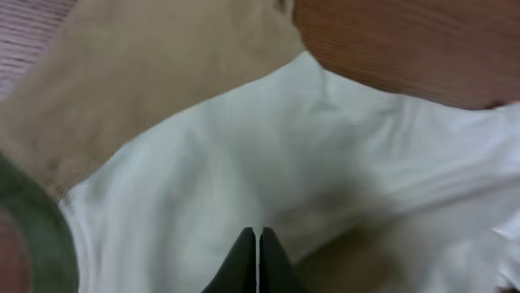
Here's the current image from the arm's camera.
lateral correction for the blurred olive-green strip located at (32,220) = Left.
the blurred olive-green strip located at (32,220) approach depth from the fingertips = 9 mm.
